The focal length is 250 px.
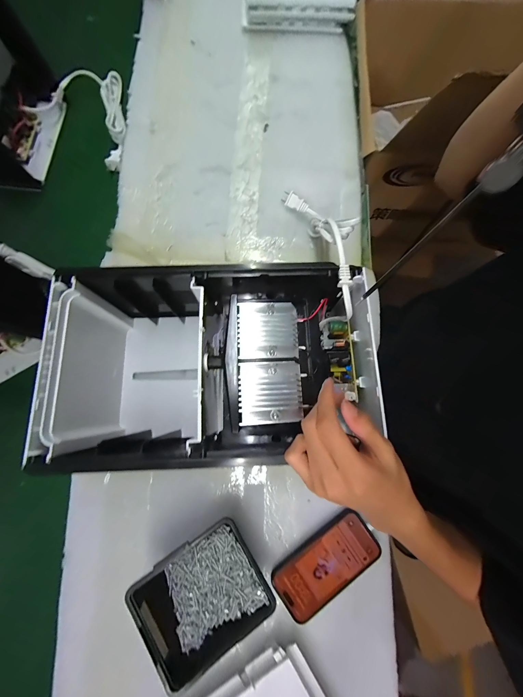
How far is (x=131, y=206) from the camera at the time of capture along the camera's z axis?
0.439 metres

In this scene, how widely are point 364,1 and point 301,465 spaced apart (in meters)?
1.004

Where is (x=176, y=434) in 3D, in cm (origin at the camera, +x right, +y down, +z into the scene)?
(-12.2, 12.4, 36.6)

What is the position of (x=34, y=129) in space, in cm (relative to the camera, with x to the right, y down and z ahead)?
(-43.4, -41.9, 48.5)

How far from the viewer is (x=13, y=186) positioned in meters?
0.451

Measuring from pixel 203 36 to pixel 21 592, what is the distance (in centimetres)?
142.2

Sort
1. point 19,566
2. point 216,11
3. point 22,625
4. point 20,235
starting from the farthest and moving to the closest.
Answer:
point 19,566 > point 22,625 > point 216,11 > point 20,235

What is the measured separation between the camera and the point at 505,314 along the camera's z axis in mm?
264

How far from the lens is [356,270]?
0.925 ft

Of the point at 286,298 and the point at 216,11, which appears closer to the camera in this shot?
the point at 286,298

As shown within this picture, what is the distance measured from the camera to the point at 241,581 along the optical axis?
32.1 cm

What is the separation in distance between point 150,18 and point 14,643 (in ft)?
4.653

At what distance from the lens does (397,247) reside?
0.818m

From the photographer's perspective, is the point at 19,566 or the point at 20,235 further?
the point at 19,566

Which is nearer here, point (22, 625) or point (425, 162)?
point (425, 162)

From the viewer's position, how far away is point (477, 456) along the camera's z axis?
260 mm

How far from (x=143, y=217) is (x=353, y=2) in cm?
59.1

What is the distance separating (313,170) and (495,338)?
0.396 metres

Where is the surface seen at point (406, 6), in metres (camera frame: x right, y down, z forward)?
(0.348, -0.824, 0.610)

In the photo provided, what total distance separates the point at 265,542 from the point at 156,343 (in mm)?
333

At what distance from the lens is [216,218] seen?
1.466ft

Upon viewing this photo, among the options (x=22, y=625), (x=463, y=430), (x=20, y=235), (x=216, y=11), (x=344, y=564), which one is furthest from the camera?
(x=22, y=625)

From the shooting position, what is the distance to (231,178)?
458mm
